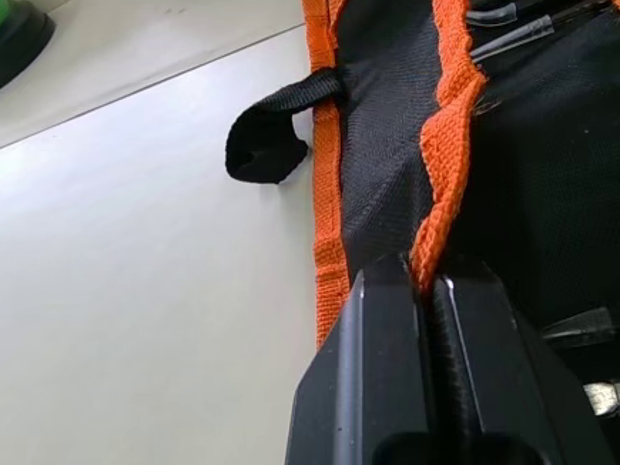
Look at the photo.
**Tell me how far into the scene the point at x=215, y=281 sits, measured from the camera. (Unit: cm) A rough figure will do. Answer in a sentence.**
As far as I can tell, the point at x=215, y=281 is 17 cm from the camera.

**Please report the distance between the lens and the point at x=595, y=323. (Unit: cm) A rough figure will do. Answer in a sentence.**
Measured from the camera, the point at x=595, y=323 is 10 cm away.

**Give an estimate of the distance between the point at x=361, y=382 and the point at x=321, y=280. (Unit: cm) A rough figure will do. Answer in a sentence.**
The distance separating the point at x=361, y=382 and the point at x=321, y=280 is roughly 8 cm.

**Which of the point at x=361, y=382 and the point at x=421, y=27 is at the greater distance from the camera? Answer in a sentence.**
Depth comparison of the point at x=361, y=382 and the point at x=421, y=27: the farther is the point at x=421, y=27.

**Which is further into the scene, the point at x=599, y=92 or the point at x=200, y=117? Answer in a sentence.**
Comparing the point at x=200, y=117 and the point at x=599, y=92, the more distant object is the point at x=200, y=117.

